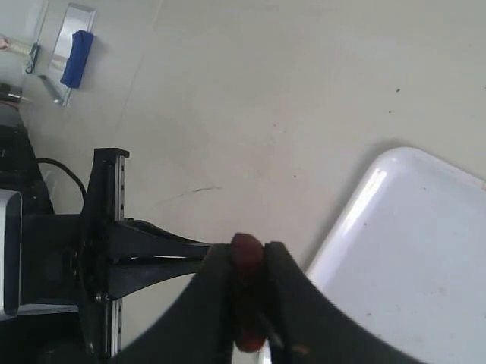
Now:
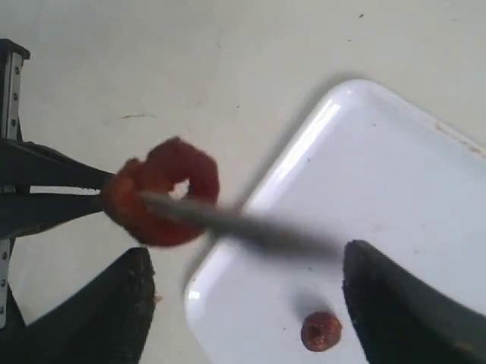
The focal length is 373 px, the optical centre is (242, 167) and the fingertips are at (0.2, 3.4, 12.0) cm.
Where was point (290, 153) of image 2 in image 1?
[346, 219]
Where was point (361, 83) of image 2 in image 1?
[406, 150]
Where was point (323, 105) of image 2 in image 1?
[371, 172]
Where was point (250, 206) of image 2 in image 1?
[315, 269]
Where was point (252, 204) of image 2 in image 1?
[316, 267]
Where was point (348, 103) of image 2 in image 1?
[395, 170]
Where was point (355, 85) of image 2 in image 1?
[400, 152]
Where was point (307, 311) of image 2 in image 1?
out of view
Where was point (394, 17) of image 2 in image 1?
[430, 88]
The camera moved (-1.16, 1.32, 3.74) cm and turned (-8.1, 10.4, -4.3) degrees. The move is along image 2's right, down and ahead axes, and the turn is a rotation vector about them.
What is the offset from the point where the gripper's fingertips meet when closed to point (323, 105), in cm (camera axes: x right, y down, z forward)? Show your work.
Match in image 1: (371, 172)
Lens distortion: small
Without the rotation = (371, 172) rotated by (8.1, -10.4, 4.3) degrees = (301, 127)
Parallax in x = 301 - 323 = -22 px
Pixels from centre = 301 - 242 = 59 px
Depth = (focal length * move right - pixels from centre * move ahead) / parallax = (373 * (-1.16) - 59 * 3.74) / (-22) = (-432.68 - 220.66) / (-22) = -653.34 / (-22) = 29.7 cm
Right of the camera = (x - centre x) * depth / focal length = (323 - 242) * 29.7 / 373 = 6.4 cm
Down from the camera = (y - centre y) * depth / focal length = (105 - 167) * 29.7 / 373 = -4.9 cm
Offset = (right, down, depth) - fingertips = (6.4, -4.9, 29.7) - (0.2, 3.4, 12.0) = (6.2, -8.3, 17.7) cm
Between the fingers? no
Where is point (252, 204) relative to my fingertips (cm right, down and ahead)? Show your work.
Match in image 1: (316, 267)
Lens distortion: small, but the shift is too small to rely on once the turn is undone
Depth by eye ~ 32.2 cm
Right of the camera = (x - centre x) * depth / focal length = (252 - 242) * 32.2 / 373 = 0.9 cm
Down from the camera = (y - centre y) * depth / focal length = (204 - 167) * 32.2 / 373 = 3.2 cm
Offset = (right, down, depth) - fingertips = (0.9, 3.2, 32.2) - (0.2, 3.4, 12.0) = (0.7, -0.2, 20.2) cm
Between the fingers? no
